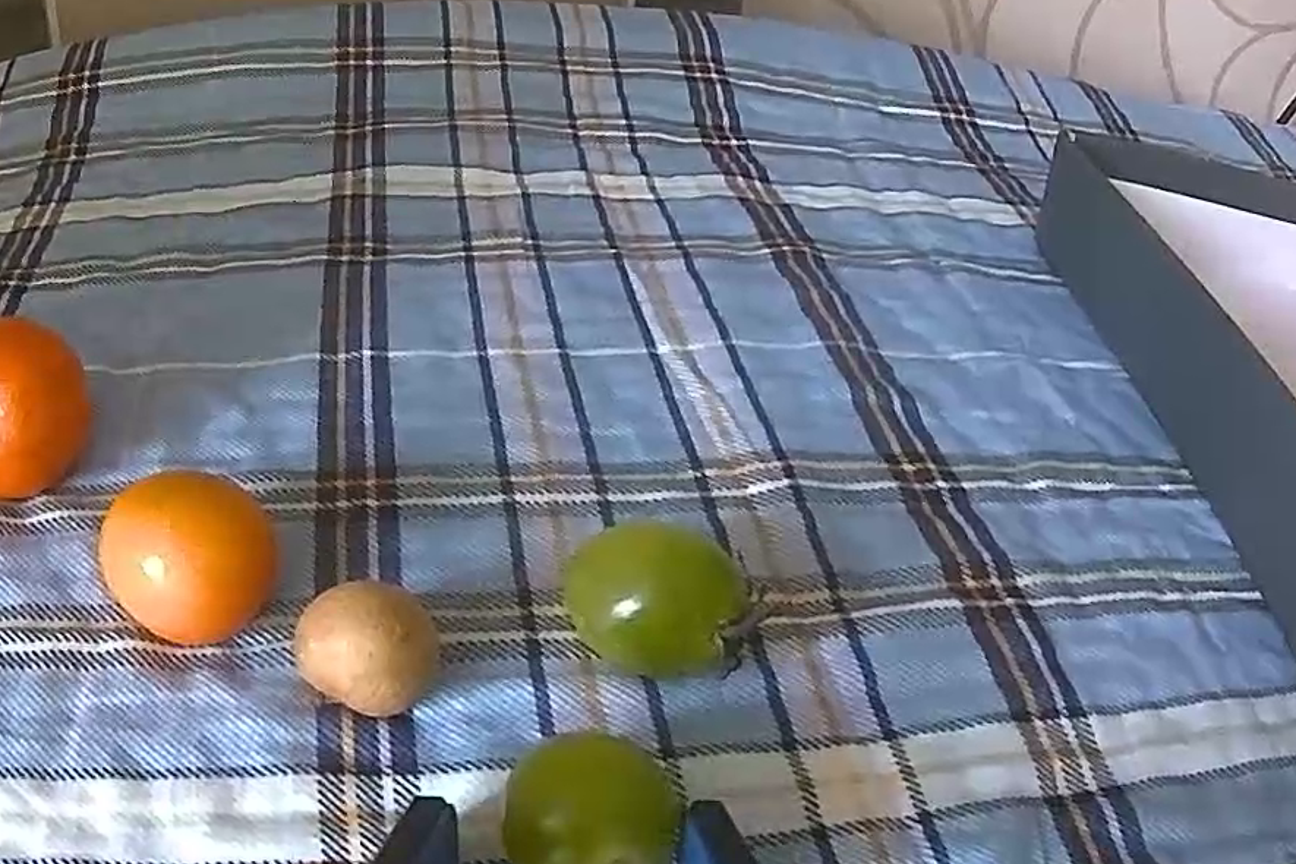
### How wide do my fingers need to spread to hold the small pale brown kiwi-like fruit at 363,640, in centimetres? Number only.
2.4

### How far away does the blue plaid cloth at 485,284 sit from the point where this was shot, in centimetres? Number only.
28.2

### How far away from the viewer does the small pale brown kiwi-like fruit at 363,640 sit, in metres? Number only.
0.176

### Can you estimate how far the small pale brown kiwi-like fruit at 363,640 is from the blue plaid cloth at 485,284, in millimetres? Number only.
138

